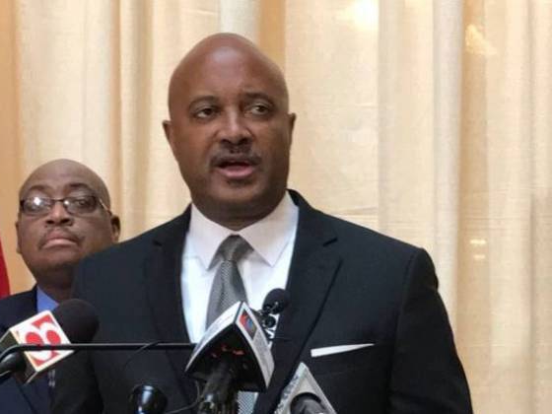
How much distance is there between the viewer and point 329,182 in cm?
501

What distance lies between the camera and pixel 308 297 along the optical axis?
3.10 m

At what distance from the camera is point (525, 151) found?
190 inches

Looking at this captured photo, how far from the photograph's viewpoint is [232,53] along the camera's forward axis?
3303 millimetres

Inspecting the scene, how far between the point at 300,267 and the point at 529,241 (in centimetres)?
184

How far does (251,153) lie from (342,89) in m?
1.92

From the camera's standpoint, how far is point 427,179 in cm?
491

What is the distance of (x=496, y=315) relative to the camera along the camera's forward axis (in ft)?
15.9

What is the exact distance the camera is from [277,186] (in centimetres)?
325

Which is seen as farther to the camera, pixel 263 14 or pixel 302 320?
pixel 263 14

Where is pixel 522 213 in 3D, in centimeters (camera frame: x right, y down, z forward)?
(87, 2, 481)

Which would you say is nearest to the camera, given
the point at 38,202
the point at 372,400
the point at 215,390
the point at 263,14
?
the point at 215,390

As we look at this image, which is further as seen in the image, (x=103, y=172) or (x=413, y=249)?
(x=103, y=172)

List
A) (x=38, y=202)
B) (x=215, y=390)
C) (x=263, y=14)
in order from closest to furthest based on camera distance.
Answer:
(x=215, y=390) < (x=38, y=202) < (x=263, y=14)

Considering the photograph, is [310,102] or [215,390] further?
[310,102]

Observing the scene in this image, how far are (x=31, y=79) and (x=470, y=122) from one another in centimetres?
168

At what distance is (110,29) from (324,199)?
100cm

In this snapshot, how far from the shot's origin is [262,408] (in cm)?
293

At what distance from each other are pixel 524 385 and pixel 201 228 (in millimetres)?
1937

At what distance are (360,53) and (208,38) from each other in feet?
5.65

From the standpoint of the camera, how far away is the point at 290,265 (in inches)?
125

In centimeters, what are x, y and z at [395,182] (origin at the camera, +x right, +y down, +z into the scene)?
(43, -9, 486)

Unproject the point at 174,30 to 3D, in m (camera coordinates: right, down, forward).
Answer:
(-0.38, -0.67, 5.16)
